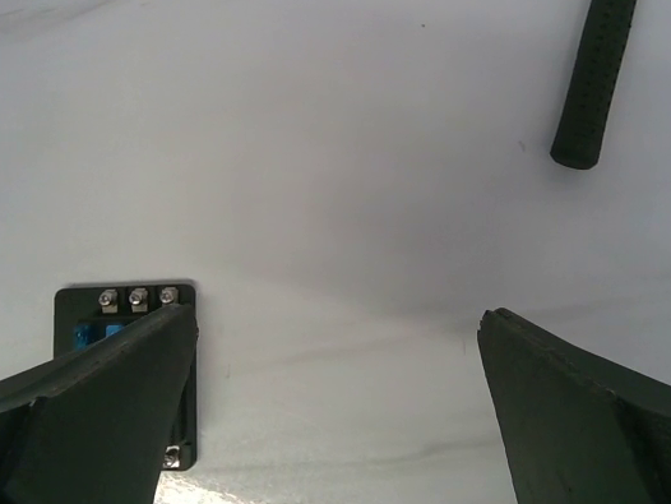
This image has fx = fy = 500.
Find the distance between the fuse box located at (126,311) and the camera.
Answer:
0.237 meters, roughly.
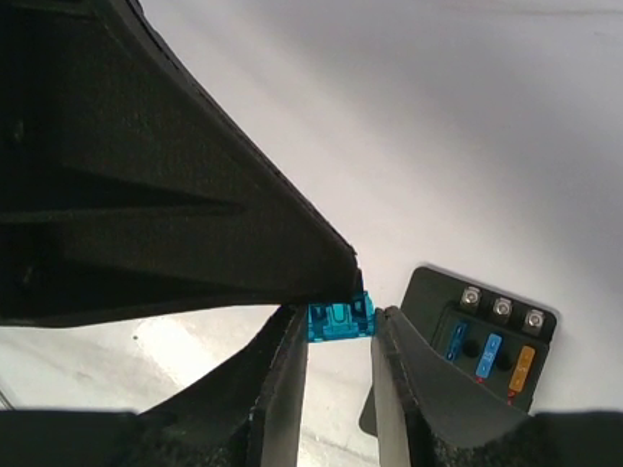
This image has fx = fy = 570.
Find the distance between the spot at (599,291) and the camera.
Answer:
0.253 meters, roughly.
